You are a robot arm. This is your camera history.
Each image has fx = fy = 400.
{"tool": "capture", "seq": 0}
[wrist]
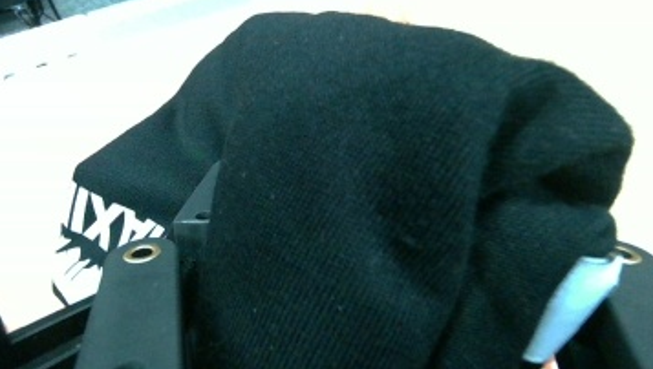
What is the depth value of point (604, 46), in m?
0.270m.
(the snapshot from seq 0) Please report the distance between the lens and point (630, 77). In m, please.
0.257m.
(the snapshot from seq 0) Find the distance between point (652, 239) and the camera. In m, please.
0.208m.
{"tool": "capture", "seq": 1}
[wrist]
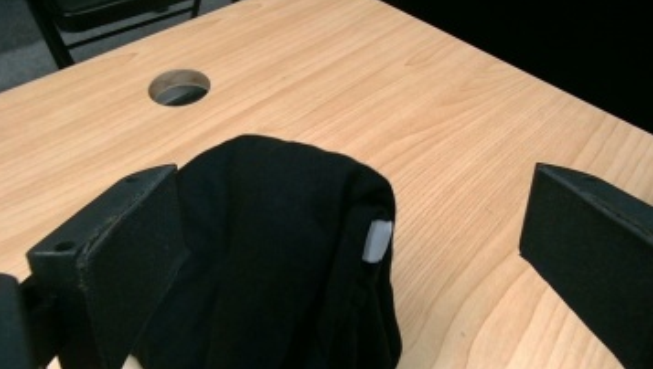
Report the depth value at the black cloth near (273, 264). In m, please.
0.132m.
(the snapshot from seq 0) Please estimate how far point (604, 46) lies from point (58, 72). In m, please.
0.334m.
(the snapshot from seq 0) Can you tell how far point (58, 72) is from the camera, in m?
0.195m.
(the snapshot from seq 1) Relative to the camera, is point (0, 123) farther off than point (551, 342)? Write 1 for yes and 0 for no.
1
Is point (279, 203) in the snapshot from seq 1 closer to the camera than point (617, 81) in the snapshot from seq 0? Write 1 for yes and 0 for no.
1
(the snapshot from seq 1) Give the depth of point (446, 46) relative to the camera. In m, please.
0.392m.
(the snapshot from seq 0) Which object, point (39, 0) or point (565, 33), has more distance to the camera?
Point (39, 0).
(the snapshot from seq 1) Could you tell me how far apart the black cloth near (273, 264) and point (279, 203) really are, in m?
0.021m.
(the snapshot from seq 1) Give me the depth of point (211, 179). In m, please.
0.200m.
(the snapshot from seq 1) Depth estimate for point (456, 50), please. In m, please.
0.388m.
